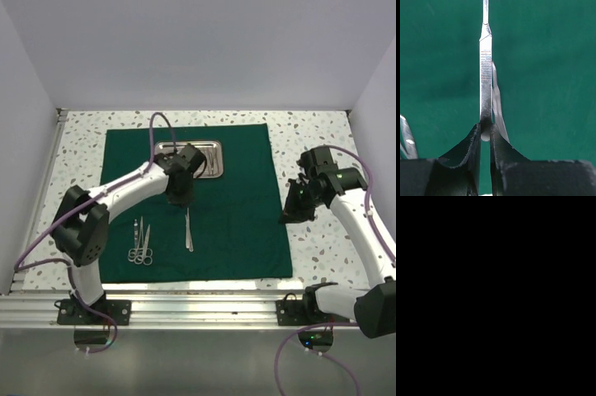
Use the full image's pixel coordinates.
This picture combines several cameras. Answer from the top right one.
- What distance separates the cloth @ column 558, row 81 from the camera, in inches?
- 7.7 in
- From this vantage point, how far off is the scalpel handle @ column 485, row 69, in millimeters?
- 131 mm
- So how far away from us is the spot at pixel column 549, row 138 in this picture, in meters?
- 0.235 m
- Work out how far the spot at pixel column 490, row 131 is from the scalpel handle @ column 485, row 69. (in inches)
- 2.0 in
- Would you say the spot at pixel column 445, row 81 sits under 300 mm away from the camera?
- Yes
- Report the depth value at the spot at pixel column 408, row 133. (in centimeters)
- 21.4 cm
